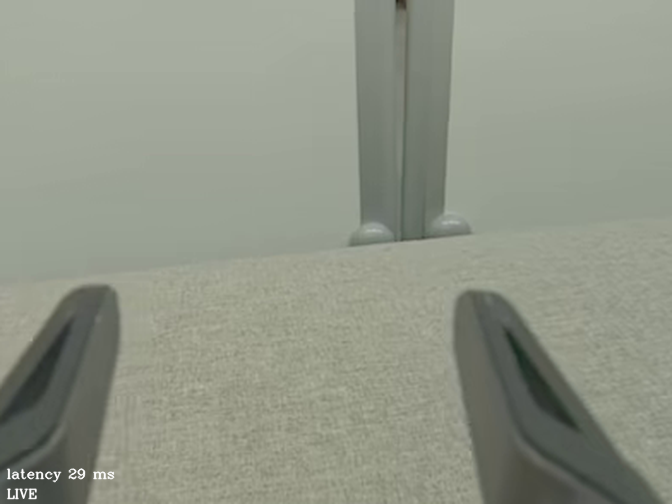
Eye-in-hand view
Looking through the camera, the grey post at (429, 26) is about 26.8 inches away.
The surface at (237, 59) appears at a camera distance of 26.1 inches.
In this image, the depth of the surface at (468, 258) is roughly 16.5 inches.
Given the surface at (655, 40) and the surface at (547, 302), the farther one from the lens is the surface at (655, 40).
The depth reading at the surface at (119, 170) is 27.0 inches.
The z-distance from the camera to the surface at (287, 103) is 27.1 inches.
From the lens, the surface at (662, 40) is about 28.3 inches away.
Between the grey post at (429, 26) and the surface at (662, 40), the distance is 7.8 inches.
